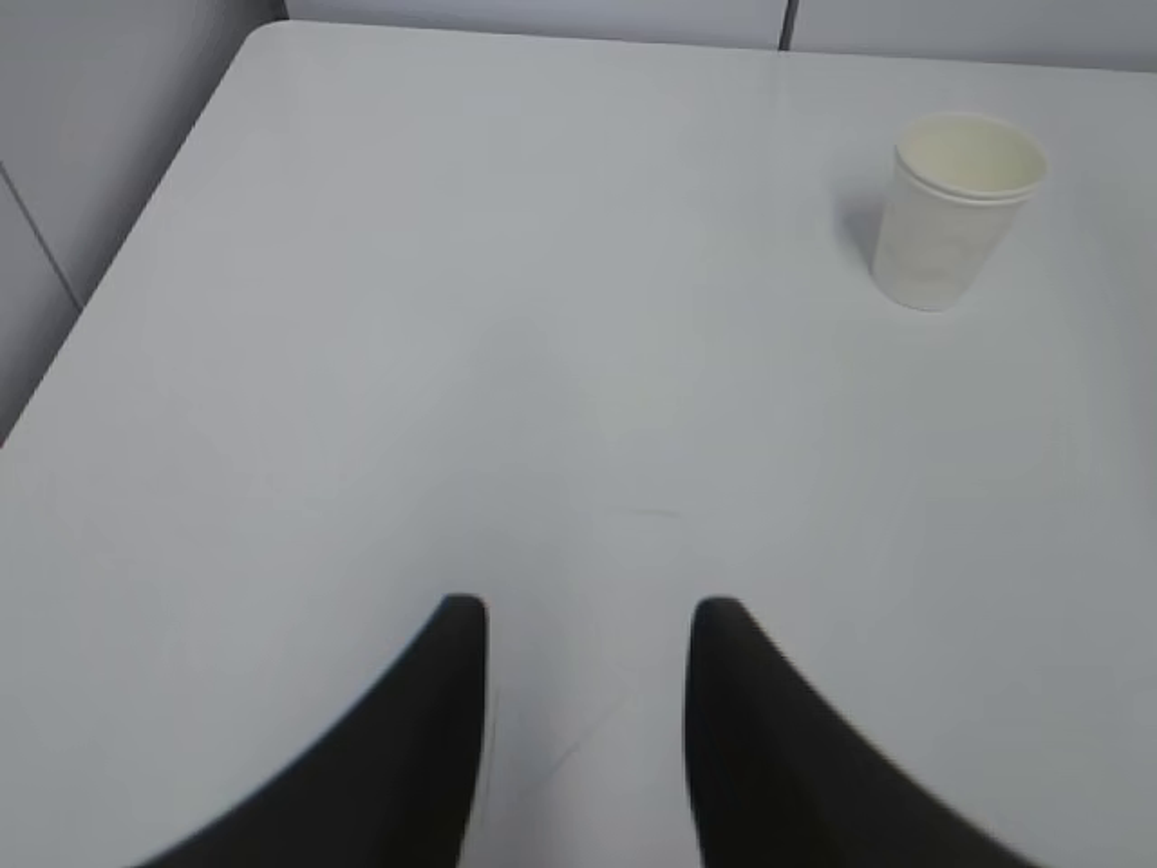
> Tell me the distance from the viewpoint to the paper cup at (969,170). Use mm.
around 476 mm
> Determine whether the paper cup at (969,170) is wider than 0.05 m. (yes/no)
yes
